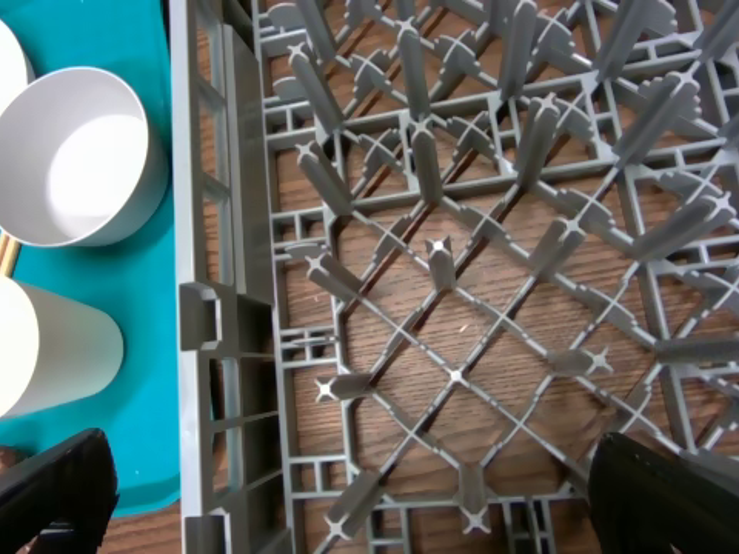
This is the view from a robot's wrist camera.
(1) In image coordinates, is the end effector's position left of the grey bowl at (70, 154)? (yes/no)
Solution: no
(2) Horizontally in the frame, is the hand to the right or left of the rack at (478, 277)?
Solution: left
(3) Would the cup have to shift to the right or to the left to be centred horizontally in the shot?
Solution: right
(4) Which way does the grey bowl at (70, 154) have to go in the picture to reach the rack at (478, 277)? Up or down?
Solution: down
